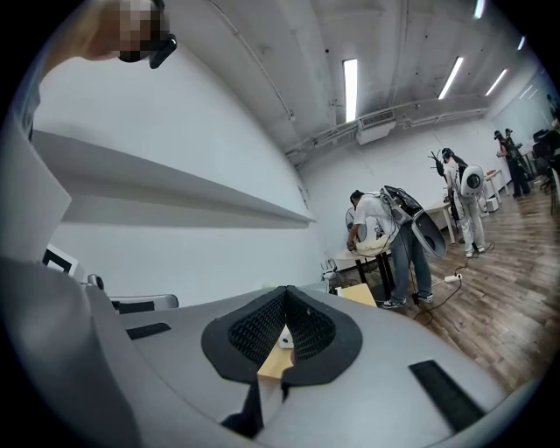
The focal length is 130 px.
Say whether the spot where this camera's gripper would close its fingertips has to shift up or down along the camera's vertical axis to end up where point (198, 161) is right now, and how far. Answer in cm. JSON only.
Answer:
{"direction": "up", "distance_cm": 30.2}

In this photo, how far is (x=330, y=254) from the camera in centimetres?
307.7

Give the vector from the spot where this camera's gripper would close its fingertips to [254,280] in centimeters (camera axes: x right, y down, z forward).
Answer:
(-17.3, 30.0, 64.2)

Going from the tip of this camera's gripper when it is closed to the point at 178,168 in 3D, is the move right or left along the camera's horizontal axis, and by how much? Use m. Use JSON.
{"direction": "left", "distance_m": 0.354}

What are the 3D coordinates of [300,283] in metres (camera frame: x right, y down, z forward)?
(0.180, 0.669, 1.361)

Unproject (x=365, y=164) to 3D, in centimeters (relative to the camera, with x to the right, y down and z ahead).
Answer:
(201.0, -143.5, 281.9)

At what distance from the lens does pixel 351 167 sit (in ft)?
9.713

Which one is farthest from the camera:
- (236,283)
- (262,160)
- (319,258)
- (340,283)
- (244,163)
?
(319,258)

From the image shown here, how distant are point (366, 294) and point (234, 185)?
2.927 ft

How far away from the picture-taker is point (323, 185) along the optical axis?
3.243 meters

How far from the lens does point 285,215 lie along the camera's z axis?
1.569 metres

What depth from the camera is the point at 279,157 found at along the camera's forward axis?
206.3 centimetres

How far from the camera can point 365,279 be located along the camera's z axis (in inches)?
64.92

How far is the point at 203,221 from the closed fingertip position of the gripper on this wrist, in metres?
0.608

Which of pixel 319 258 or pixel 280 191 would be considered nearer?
pixel 280 191

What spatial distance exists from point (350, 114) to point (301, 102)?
0.858 metres

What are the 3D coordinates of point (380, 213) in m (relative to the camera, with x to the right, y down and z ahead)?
(0.930, -0.077, 1.115)

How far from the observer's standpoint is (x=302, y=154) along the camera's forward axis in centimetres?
298.1

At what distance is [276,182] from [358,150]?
112.80 inches

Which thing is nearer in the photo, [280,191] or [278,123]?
[280,191]

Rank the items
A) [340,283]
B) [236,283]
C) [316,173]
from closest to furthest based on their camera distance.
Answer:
[236,283] < [340,283] < [316,173]

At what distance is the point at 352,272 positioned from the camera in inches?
109.23

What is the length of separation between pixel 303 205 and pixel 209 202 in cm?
183.2

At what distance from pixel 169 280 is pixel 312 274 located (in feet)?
5.953

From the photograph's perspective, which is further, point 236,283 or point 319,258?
point 319,258

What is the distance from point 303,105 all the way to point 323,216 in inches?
94.66

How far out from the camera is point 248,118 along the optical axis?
1.349m
